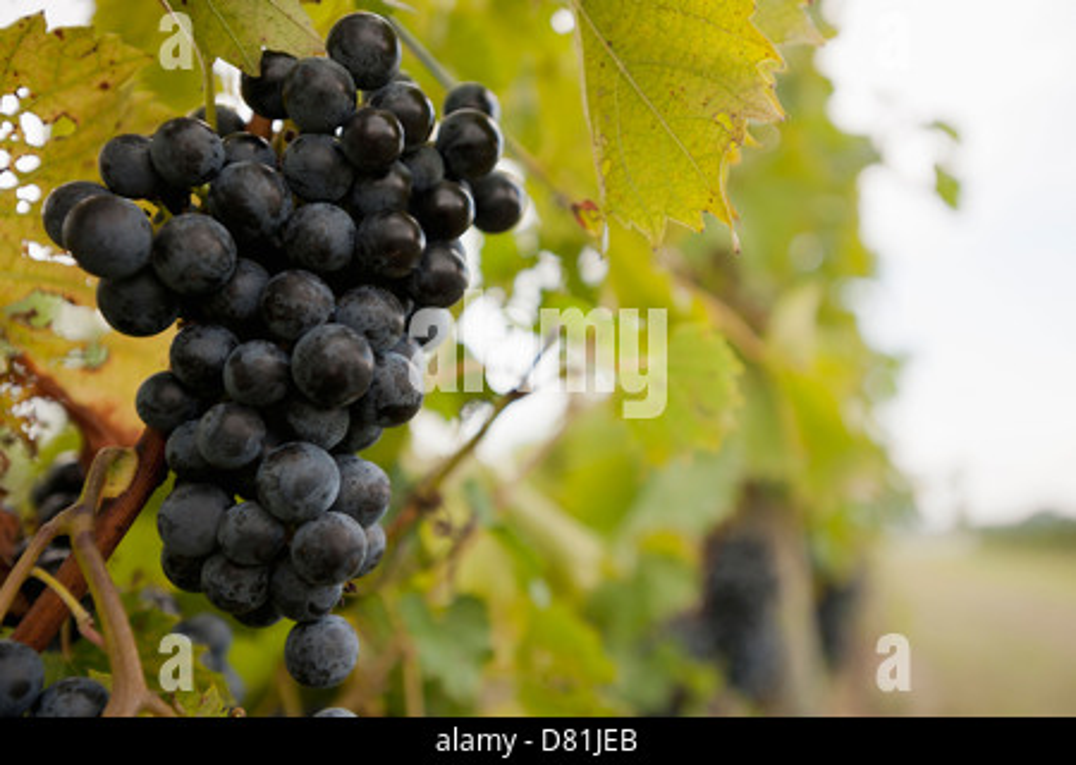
gripper opening for the dark purple grape at column 364, row 49:
1.4 cm
true width of the bunch of dark grapes at column 288, row 314:
8.7 cm
the single grape at column 108, row 235 aperture needed:
1.9 cm
the brown vine cane at column 106, row 541 width estimate:
0.7 cm
direct distance the green leaf in background at column 685, row 393–the dark purple grape at column 364, row 49:
19.6 cm
